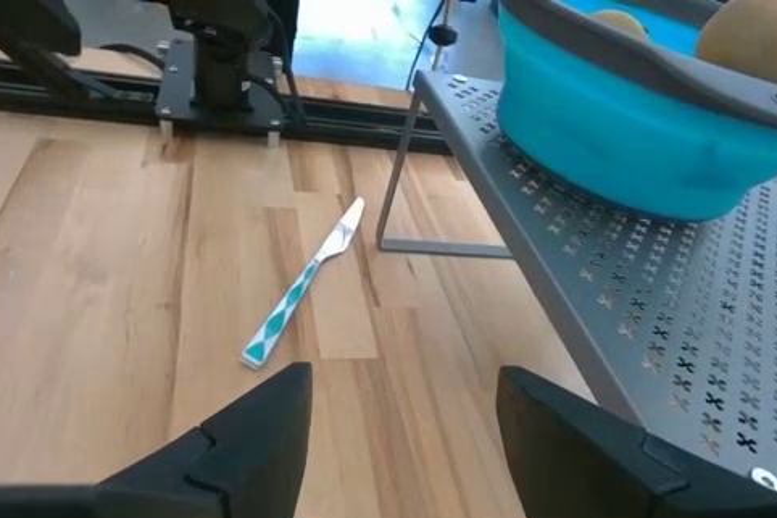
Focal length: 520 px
Along the gripper's pointing direction, how far is the fingertip plane from the bowl located at (x=629, y=112) in inches?
Answer:
Approximately 5.1 inches.
Relative to my fingertips, how far to the side is the blue-handled knife located at (x=297, y=289) in inches?
Answer:
Left by 2.5 inches.
Along the viewing direction, how far away is the blue-handled knife located at (x=297, y=289) in inches?
Answer:
Approximately 15.4 inches.
the move, not forward, that aims the claw at the bowl located at (x=629, y=112) in inches?
Answer:
Right by 3.8 inches; up by 2.0 inches.
